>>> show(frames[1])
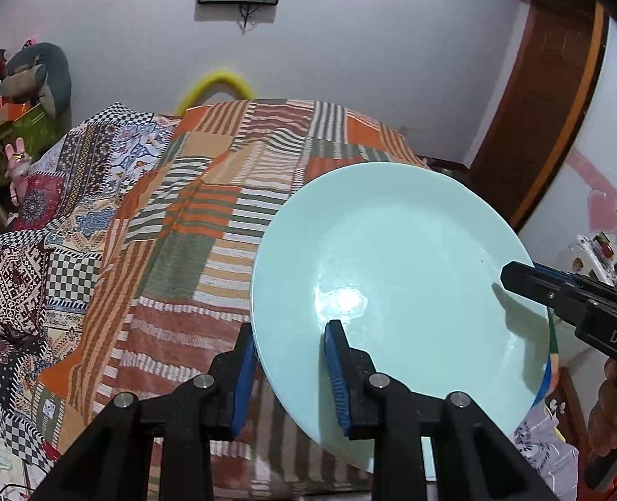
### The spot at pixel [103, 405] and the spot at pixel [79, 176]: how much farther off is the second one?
14.7 in.

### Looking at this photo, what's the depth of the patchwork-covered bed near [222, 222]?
14.6 in.

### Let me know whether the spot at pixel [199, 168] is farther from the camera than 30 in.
No.

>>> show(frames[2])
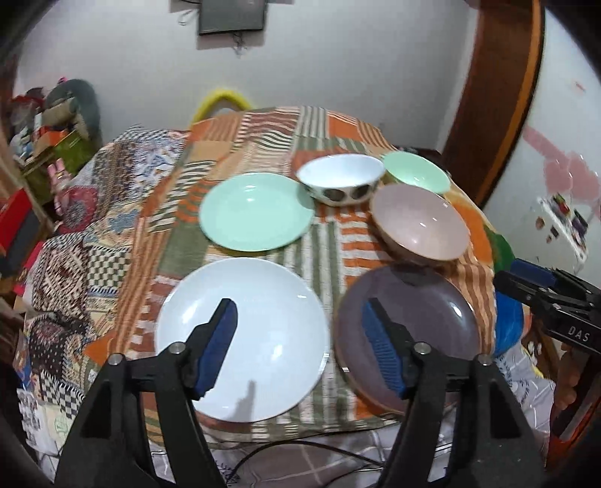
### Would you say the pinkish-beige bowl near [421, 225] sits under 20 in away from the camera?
Yes.

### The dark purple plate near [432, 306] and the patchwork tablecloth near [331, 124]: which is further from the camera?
The patchwork tablecloth.

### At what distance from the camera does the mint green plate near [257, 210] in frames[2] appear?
14.8 in.

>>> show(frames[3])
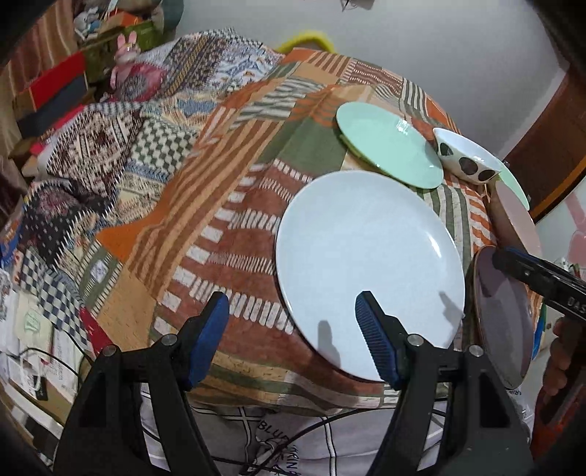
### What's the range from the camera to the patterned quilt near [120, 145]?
13.4 in.

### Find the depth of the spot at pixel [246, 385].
5.3 in.

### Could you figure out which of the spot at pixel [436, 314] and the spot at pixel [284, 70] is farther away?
The spot at pixel [284, 70].

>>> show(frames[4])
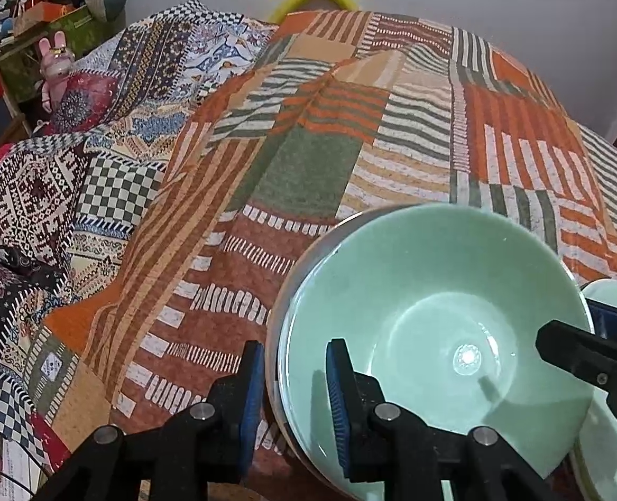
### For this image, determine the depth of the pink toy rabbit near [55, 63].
20.0 in.

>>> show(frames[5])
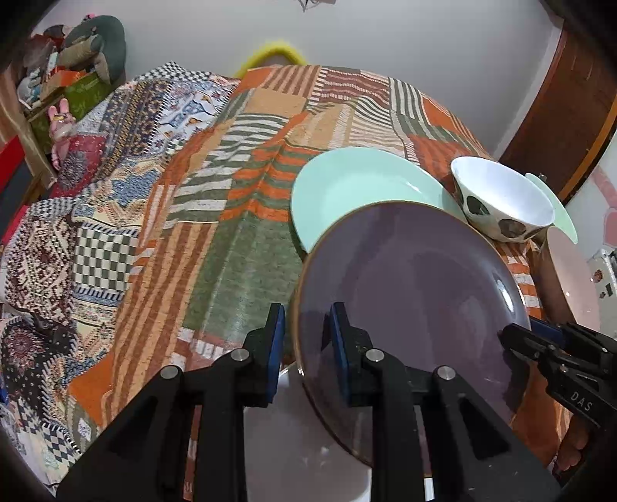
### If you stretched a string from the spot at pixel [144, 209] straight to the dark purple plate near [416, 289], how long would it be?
15.7 in.

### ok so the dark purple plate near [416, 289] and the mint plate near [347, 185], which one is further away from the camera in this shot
The mint plate.

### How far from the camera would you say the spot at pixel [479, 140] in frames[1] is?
76.7 in.

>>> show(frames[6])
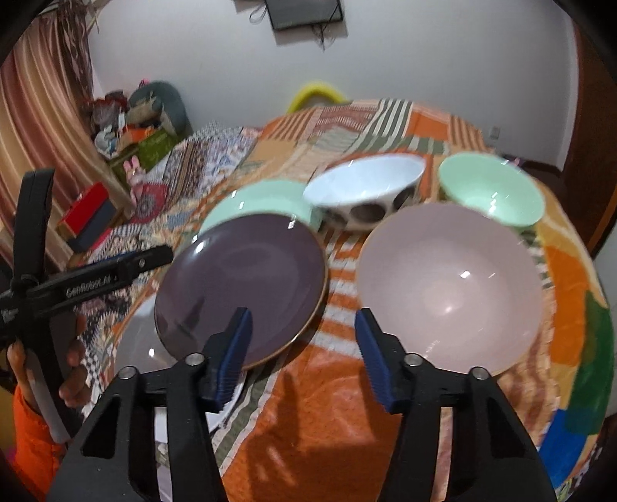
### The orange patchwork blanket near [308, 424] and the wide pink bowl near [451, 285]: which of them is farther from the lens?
The wide pink bowl.

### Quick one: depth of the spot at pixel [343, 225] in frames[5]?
6.1 in.

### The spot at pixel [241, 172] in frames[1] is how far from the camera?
18.5 in.

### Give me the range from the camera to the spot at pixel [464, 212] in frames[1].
6.5 in.

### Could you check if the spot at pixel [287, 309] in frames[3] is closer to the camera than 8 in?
Yes.

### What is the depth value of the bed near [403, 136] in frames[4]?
11.8 in.

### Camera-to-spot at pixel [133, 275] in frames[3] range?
8.4 in.

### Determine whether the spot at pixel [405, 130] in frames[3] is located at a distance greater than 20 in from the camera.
No.

